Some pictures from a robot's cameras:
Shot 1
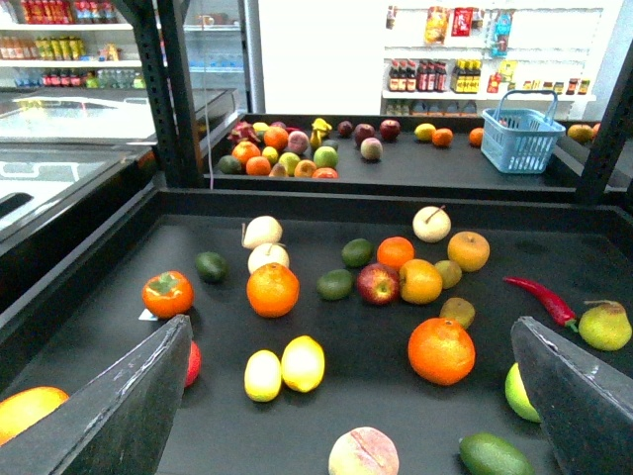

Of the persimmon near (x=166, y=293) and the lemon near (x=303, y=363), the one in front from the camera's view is the lemon.
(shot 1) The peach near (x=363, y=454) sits 461 millimeters from the camera.
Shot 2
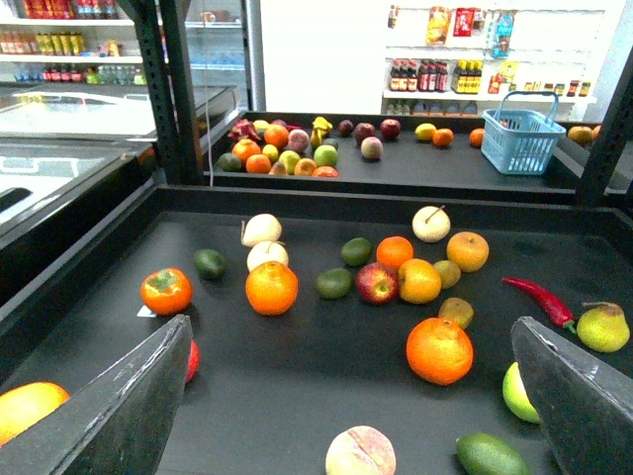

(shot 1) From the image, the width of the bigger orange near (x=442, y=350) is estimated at 103 millimeters.
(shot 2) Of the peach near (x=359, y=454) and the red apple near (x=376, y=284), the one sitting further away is the red apple.
